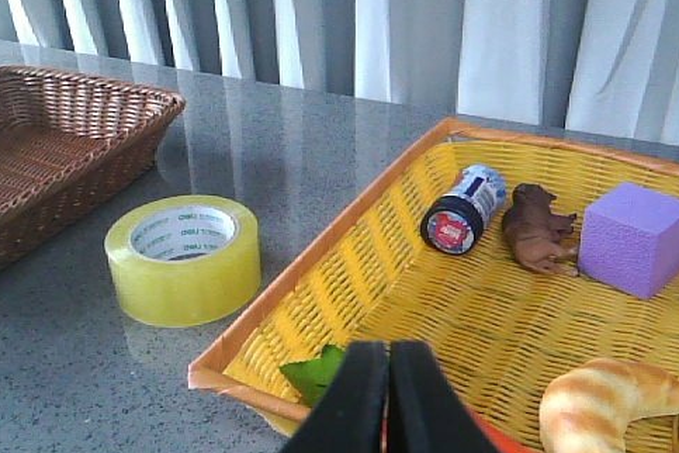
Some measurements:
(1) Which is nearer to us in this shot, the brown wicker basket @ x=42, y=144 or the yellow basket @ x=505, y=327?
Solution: Closer: the yellow basket
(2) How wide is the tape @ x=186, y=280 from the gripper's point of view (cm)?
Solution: Roughly 10.7cm.
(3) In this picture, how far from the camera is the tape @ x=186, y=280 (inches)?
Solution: 19.8in from the camera.
